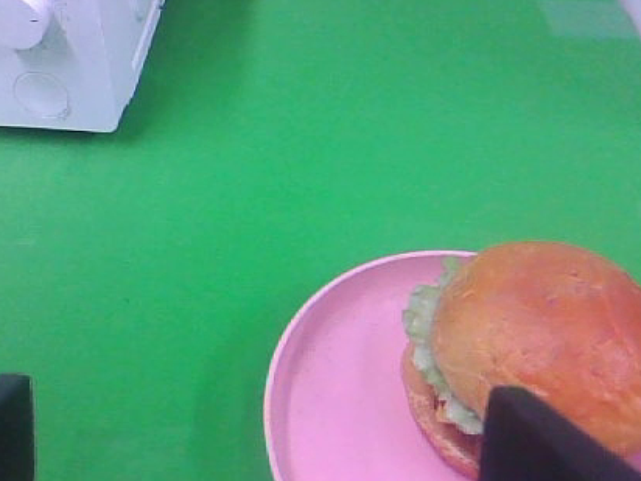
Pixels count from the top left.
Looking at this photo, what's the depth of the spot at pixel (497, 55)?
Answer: Its depth is about 621 mm.
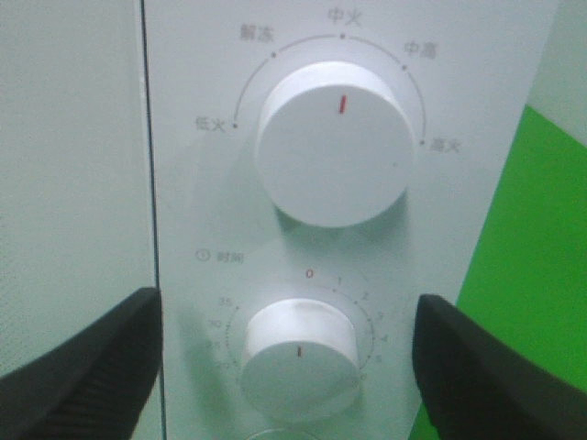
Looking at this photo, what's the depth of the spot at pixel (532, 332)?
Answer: Its depth is about 316 mm.
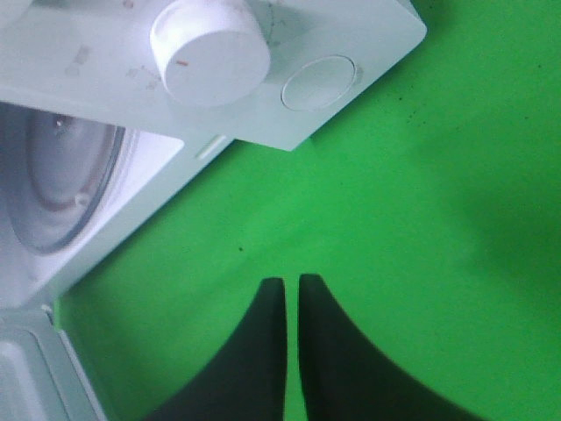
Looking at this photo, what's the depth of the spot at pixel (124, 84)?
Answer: Its depth is about 149 mm.
